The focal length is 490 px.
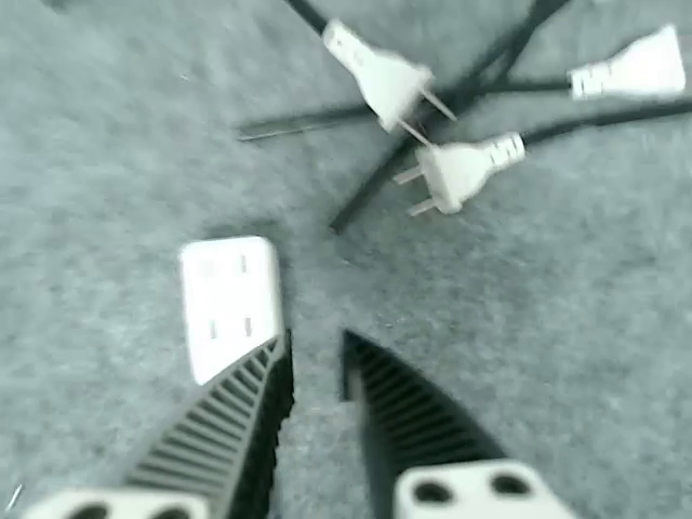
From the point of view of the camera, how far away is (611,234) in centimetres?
16.4

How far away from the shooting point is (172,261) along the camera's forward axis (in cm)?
16.9

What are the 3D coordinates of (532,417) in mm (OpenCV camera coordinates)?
(69, 57, 174)

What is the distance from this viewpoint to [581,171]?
0.529ft

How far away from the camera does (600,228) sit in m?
0.16

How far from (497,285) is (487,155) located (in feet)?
0.14

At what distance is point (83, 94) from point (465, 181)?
127 millimetres

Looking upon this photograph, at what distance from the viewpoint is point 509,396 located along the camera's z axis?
17.3 cm

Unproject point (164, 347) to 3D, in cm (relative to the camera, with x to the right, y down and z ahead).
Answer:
(-5.9, 3.2, 17.1)

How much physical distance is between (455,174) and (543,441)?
10.0 cm

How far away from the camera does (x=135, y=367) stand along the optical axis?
172 millimetres

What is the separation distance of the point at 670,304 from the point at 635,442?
0.168ft

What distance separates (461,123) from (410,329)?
2.77 inches

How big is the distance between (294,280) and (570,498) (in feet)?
0.42

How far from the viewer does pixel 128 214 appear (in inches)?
6.62

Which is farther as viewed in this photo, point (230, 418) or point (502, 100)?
point (502, 100)

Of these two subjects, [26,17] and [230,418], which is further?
[26,17]

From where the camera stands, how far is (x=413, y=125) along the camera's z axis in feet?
0.52

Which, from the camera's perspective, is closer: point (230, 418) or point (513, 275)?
point (230, 418)

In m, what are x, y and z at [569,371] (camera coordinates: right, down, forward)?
(0.081, 0.040, 0.172)

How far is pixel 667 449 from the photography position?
0.579 ft
